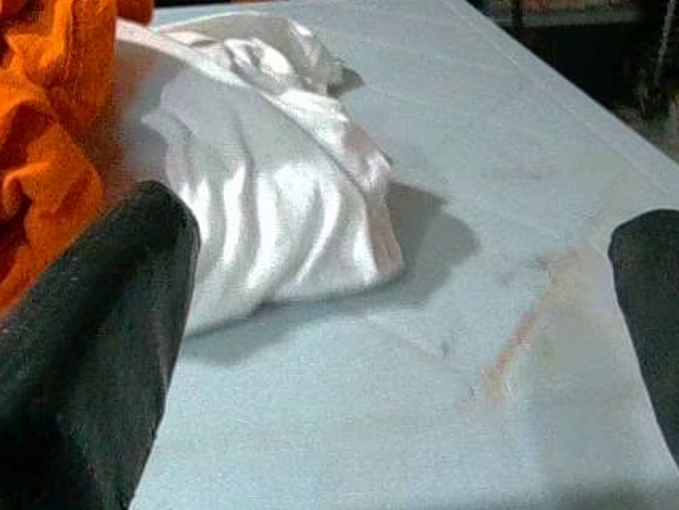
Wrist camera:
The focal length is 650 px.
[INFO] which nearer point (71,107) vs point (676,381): point (676,381)
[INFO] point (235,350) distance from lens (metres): 0.25
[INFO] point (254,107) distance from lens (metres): 0.28
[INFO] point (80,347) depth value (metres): 0.06
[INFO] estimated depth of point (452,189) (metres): 0.36
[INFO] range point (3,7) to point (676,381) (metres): 0.27
